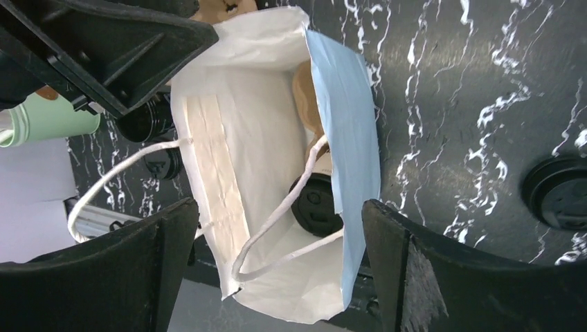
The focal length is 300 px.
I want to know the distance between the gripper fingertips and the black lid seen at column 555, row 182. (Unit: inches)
approx 14.5 in
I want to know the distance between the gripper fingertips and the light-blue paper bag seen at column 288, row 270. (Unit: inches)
approx 6.7 in
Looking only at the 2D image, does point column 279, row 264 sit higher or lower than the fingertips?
lower
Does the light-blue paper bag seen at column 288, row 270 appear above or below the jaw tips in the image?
below
